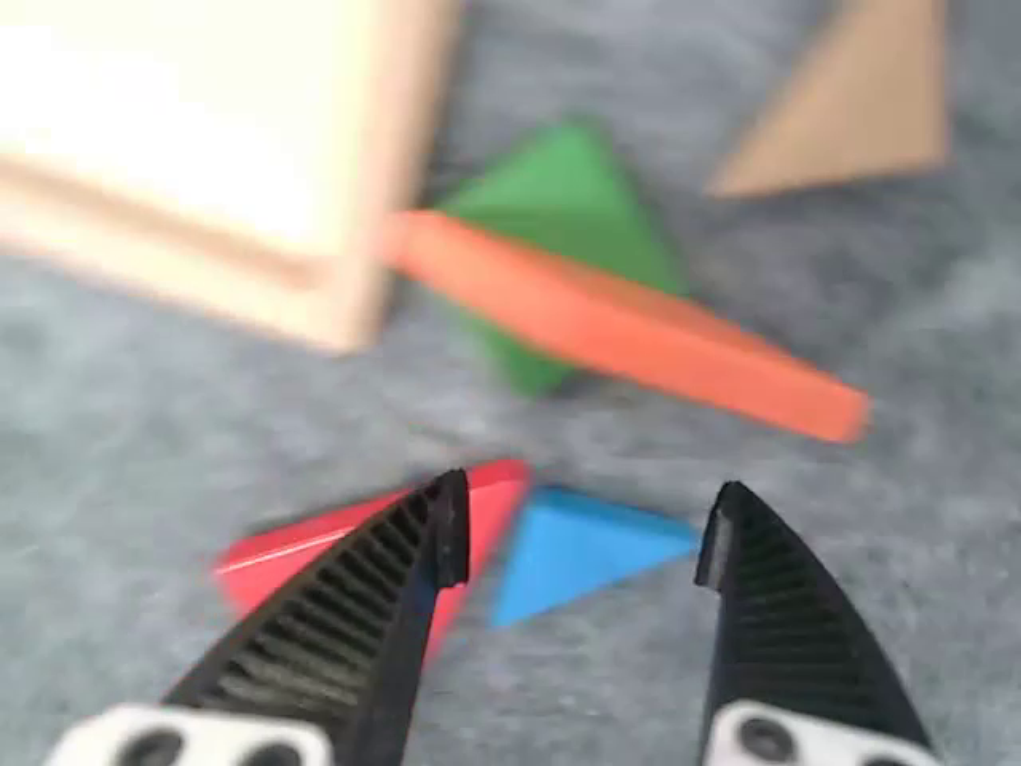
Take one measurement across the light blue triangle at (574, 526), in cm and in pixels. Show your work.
Real size ≈ 2.2 cm
Edges: (559, 489), (598, 587)
Apparent size = √((598 − 559)² + (587 − 489)²) = 105 px
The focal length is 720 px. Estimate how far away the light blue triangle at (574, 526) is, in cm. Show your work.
Distance = focal length × real size / apparent size = 720 × 2.2 / 105 = 15.1 cm
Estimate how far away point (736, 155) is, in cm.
12.0
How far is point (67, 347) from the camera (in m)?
0.14
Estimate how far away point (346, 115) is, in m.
0.12
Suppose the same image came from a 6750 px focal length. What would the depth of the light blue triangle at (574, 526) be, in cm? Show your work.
Distance = focal length × real size / apparent size = 6750 × 2.2 / 105 = 141.4 cm
